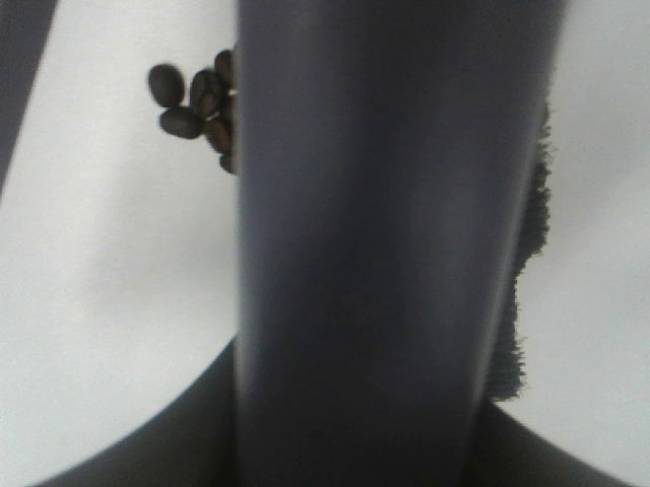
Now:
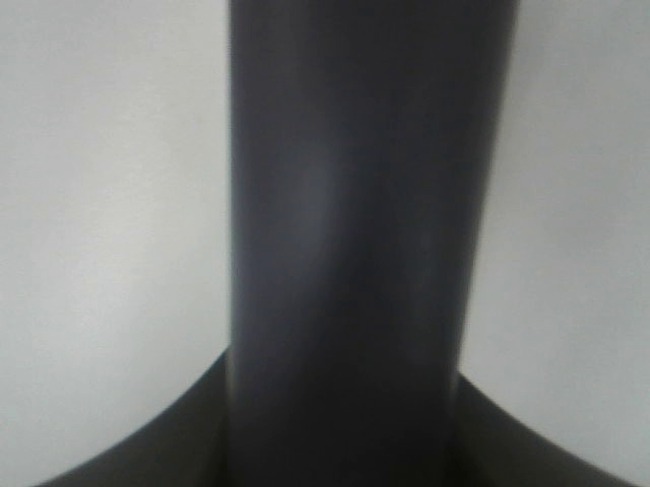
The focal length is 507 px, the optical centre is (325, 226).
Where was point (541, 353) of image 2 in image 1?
out of view
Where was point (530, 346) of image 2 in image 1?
out of view
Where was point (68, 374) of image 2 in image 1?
out of view
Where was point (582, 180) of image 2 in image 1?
out of view
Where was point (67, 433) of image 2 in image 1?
out of view
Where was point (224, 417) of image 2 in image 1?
on the gripper
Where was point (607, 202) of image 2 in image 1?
out of view
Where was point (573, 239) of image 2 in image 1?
out of view
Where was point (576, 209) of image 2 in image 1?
out of view
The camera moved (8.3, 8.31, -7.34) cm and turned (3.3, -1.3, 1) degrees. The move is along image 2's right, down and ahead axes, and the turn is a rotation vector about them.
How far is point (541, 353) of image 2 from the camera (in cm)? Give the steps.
In image 1: out of view, so can't triangulate
Depth by eye ≈ 26.2 cm
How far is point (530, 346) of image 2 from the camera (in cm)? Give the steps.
In image 1: out of view, so can't triangulate
Depth by eye ≈ 26.0 cm
